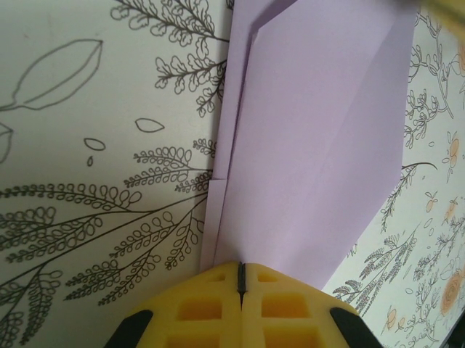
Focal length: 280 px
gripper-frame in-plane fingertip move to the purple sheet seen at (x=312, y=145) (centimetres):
2.6 to the right, 3.7 up
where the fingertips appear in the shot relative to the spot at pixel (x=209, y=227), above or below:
below
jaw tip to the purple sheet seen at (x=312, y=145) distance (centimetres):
5.2
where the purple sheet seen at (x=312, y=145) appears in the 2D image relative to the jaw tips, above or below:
above
